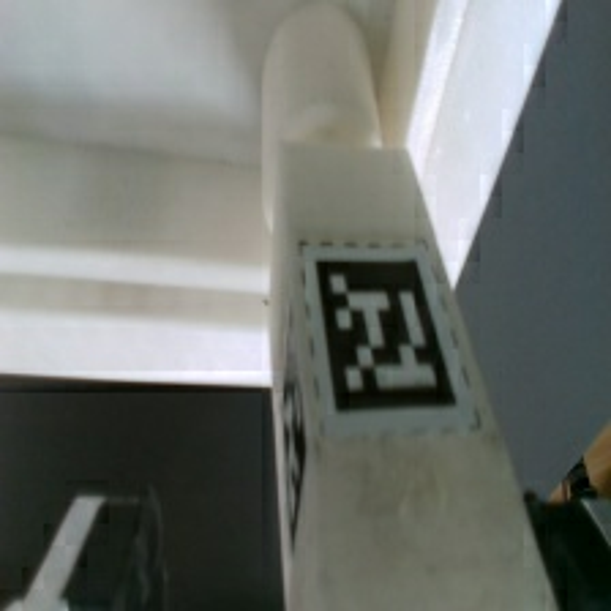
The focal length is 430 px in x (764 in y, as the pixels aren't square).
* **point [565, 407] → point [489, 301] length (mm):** 84
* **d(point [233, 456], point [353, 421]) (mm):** 180
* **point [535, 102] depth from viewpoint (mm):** 144
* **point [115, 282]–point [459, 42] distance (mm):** 103
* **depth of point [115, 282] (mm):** 131
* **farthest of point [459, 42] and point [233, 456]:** point [233, 456]
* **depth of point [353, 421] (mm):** 68
